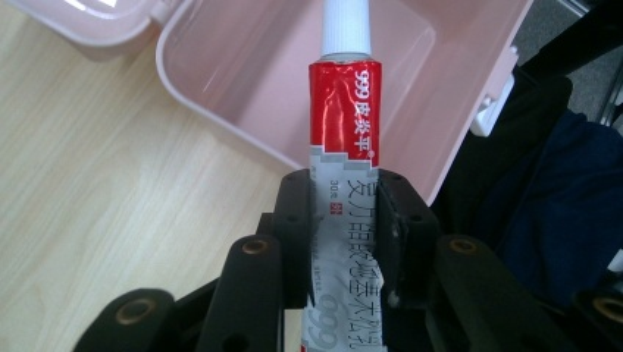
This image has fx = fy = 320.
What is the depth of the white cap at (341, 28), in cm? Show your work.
Real size ≈ 1.4 cm
Edges: (322, 28), (369, 28)
Size in the image = 369 − 322 = 47 px
Distance from the camera = focal length × real size / size in the image = 320 × 1.4 / 47 = 9.5 cm
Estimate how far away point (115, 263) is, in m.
0.26
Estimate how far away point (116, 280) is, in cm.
25.8
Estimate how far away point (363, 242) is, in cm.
9.7
